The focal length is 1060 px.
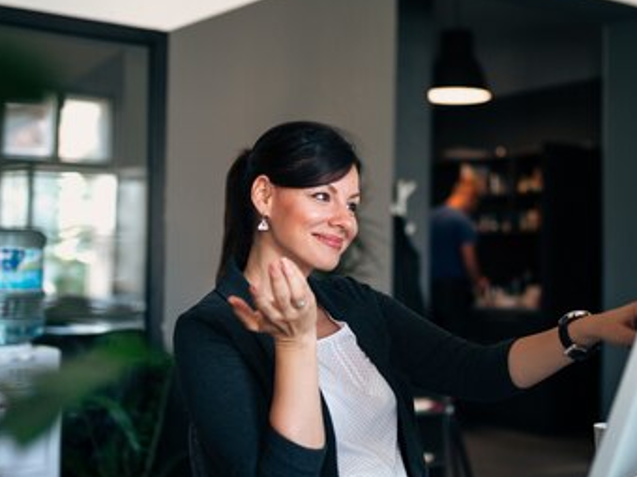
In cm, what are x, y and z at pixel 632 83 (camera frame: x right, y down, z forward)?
(196, -97, 660)

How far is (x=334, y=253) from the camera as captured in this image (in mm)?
2116

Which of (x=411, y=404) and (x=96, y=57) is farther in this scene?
(x=96, y=57)

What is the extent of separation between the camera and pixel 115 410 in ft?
13.6

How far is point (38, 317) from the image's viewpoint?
14.3 feet

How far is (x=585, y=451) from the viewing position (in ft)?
25.2

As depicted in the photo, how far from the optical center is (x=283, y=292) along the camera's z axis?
1549 millimetres

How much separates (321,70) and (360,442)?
2763 mm

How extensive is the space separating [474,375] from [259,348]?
0.55 meters

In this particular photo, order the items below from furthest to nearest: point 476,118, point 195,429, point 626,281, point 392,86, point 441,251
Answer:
point 476,118 → point 441,251 → point 626,281 → point 392,86 → point 195,429

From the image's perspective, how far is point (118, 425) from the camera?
14.3ft

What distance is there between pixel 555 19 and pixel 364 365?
26.5 ft

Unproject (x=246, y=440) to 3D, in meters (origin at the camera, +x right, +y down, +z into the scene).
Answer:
(-0.12, 0.34, 1.76)

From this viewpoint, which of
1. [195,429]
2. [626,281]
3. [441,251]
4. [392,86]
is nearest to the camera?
[195,429]

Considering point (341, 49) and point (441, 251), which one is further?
point (441, 251)

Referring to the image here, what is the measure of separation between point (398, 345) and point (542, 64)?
330 inches

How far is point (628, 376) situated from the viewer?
1084 millimetres

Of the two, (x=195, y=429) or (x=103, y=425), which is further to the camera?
(x=103, y=425)

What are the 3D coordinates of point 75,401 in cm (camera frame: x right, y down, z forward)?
(-12, 8, 54)

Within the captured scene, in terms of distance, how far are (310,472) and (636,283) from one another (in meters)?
5.18

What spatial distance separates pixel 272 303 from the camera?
5.18 ft

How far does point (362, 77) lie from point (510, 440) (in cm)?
461

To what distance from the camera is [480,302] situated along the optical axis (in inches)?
374
